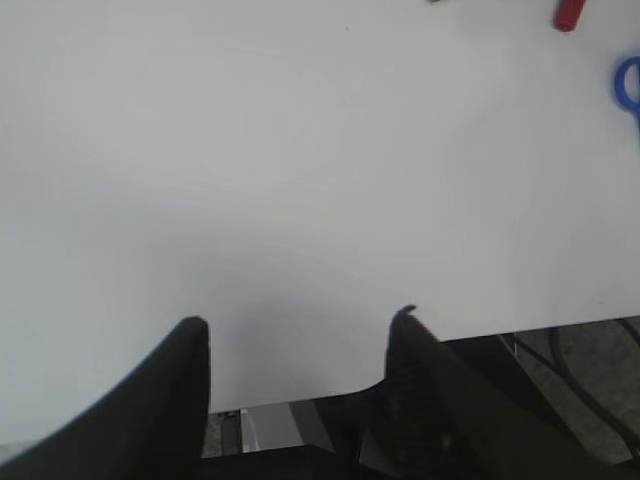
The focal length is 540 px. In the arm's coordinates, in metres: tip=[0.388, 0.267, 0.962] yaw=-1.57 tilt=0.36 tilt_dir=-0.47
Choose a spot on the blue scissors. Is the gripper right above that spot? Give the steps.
Blue scissors: pixel (621, 92)
Spot straight below the gripper: (236, 250)
Gap right in the picture ≈ 0.247 m
Gap up in the picture ≈ 0.101 m
Picture right, in the arm's axes = (cos(yaw), sin(yaw)) = (cos(-1.57), sin(-1.57)) = (0.001, -1.000)
Picture up, in the arm's axes = (-sin(yaw), cos(yaw)) = (1.000, 0.001)
Move = gap right × picture right + gap up × picture up = 0.247 × (0.001, -1.000) + 0.101 × (1.000, 0.001) = (0.101, -0.247) m
Goal = tip + move = (0.388, 0.267) + (0.101, -0.247) = (0.489, 0.020) m
Distance to move = √(0.101² + (-0.247)²) = 0.267 m
Lined up (within 0.02 m)? 0.267 ≥ 0.02, so no
